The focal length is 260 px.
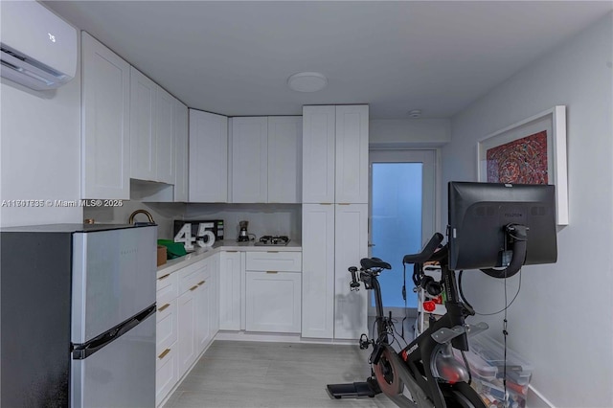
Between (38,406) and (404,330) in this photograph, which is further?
(404,330)

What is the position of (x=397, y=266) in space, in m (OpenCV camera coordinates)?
(1.13, 0.78, 3.27)

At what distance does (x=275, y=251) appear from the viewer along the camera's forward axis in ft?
8.95

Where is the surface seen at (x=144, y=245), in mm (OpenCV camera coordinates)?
(-853, 219, 1388)

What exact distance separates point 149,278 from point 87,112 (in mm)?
1022

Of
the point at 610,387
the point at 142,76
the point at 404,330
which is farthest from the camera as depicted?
the point at 404,330

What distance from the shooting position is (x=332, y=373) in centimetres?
224

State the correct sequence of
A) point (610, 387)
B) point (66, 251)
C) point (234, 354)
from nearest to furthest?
point (66, 251) < point (610, 387) < point (234, 354)

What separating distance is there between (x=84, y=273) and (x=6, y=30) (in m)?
0.98

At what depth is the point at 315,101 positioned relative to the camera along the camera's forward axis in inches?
102

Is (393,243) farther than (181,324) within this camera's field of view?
Yes

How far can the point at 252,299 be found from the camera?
275 cm

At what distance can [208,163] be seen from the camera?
2918 millimetres

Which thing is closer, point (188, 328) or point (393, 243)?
point (188, 328)

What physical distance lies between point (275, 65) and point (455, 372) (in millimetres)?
2137

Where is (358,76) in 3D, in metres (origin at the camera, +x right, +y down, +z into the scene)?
(0.41, -1.00, 2.06)

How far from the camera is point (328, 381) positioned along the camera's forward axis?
2.13 metres

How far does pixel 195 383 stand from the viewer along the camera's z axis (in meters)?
2.09

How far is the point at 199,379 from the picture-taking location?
2133 millimetres

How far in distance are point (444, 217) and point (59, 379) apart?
3359 millimetres

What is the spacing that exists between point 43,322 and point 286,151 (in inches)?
93.8

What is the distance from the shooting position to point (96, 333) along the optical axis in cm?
111

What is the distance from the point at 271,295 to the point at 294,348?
56 centimetres
